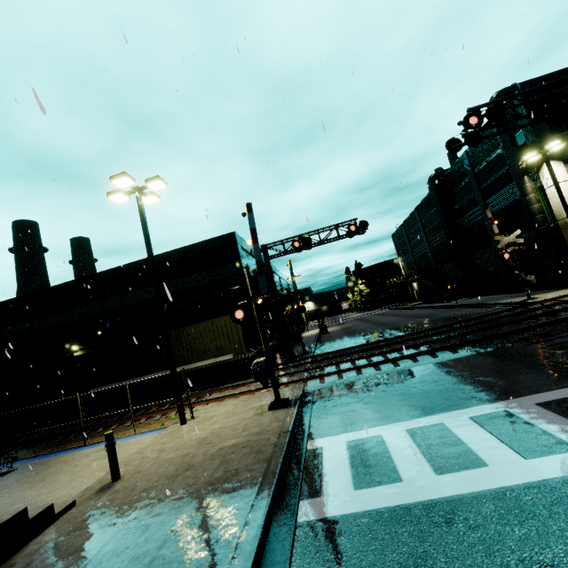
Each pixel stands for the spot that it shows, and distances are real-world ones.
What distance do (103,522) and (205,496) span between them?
2.02m

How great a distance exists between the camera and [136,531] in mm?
4883

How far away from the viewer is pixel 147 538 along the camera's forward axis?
4.61 meters

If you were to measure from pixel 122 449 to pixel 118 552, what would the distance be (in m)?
6.61

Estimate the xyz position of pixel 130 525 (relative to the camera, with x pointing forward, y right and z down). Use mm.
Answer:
(5082, -2740, 4328)

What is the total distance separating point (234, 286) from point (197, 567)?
1871 cm

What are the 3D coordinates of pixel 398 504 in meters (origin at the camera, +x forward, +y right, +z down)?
(4.32, 1.73, 3.35)

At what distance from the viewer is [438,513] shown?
3.96 meters

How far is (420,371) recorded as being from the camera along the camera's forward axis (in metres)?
10.8

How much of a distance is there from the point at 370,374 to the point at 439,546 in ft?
27.8

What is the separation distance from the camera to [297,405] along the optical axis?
958 cm

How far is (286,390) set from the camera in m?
12.0

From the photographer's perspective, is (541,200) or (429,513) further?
(541,200)

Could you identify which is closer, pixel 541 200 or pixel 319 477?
pixel 319 477

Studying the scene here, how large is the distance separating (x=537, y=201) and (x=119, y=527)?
28.8 metres

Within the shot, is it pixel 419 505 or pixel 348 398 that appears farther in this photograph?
pixel 348 398

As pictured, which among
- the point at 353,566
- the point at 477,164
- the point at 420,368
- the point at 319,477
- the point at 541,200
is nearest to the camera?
the point at 353,566

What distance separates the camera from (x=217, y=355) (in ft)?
58.4

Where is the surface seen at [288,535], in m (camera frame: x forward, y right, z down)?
(4.16, 0.07, 3.69)

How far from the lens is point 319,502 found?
482cm

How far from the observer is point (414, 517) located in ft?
13.1

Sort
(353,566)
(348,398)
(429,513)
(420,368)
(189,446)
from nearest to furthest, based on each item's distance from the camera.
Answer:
(353,566) → (429,513) → (189,446) → (348,398) → (420,368)

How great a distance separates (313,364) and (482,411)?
10.9 metres
